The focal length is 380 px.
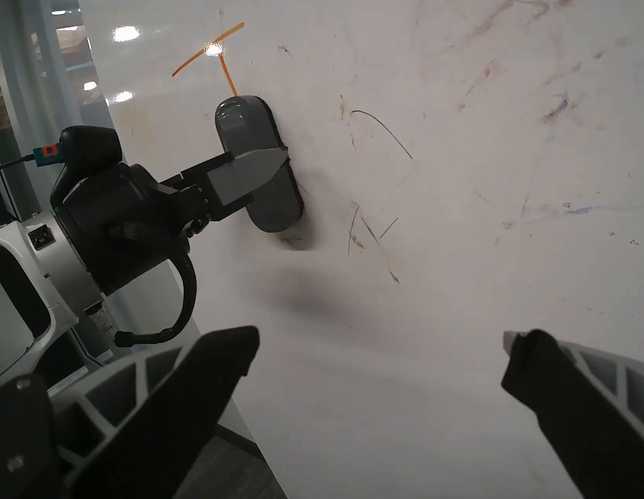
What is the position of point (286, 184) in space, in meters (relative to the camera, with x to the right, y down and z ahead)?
(-0.034, -0.059, 0.343)

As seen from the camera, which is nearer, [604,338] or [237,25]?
[604,338]

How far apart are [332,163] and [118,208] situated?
0.161 metres

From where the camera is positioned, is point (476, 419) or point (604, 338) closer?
point (604, 338)

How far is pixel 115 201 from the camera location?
10.08 inches

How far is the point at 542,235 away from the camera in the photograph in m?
0.230

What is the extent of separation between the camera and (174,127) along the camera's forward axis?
430 millimetres

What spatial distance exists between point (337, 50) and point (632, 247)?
242 mm

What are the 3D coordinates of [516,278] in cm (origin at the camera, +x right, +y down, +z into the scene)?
(13.9, 2.2, 25.5)

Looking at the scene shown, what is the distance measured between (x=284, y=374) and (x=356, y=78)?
0.397 meters

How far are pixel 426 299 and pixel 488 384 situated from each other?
97 mm

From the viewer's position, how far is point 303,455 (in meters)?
0.611

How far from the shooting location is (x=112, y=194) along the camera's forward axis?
0.258m

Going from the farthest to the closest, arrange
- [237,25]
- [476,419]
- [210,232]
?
1. [210,232]
2. [476,419]
3. [237,25]

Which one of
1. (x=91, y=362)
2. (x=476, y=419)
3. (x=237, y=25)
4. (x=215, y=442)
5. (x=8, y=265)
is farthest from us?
(x=91, y=362)

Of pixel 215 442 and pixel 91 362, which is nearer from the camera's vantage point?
pixel 215 442

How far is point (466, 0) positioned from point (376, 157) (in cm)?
12.4

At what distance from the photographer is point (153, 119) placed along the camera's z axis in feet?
1.472

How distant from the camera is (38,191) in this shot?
4.924 ft

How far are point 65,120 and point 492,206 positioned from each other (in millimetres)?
1683

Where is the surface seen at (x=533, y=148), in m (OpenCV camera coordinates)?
(0.128, -0.062, 0.211)

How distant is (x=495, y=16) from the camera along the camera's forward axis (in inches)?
7.54

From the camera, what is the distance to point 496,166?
230mm
